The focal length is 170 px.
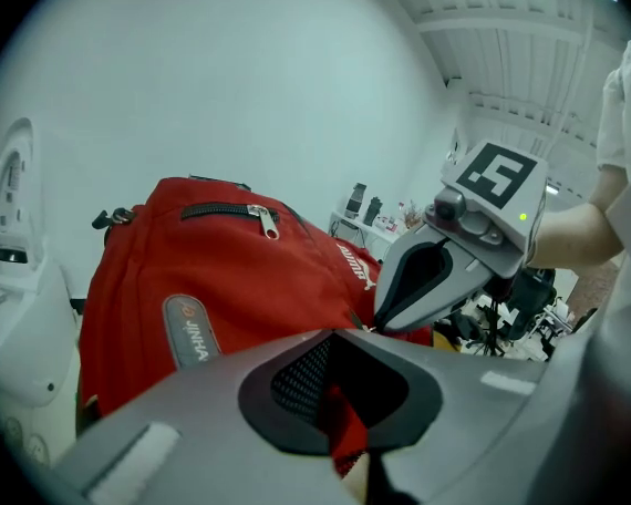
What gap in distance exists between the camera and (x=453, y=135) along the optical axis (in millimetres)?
1252

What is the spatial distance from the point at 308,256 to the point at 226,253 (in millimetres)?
76

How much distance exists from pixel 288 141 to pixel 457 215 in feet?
2.830

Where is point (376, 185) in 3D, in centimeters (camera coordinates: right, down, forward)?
(50.4, -55.7, 126.9)

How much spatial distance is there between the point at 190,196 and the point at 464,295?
249mm

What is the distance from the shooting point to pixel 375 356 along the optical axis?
0.071 meters

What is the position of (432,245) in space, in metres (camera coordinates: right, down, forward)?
(0.109, -0.007, 0.136)

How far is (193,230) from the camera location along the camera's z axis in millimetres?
113

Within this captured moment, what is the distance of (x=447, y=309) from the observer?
10.8cm

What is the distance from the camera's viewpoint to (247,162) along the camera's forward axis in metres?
0.698

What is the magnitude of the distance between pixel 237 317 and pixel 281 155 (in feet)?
2.838

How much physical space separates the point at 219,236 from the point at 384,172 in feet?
4.743

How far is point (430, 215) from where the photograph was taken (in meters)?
0.143

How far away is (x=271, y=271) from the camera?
125mm

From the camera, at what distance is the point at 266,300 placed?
10.7cm

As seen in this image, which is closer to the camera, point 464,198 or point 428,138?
point 464,198

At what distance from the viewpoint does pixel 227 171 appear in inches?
26.39

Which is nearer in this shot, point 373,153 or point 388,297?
point 388,297

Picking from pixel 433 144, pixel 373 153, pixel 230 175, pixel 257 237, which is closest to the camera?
pixel 257 237

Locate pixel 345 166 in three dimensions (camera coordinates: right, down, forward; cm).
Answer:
(19.5, -56.6, 101.2)

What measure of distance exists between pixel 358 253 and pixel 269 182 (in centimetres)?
72.9

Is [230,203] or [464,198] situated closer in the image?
[464,198]

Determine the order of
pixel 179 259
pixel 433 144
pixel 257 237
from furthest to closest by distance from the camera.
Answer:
pixel 433 144, pixel 257 237, pixel 179 259
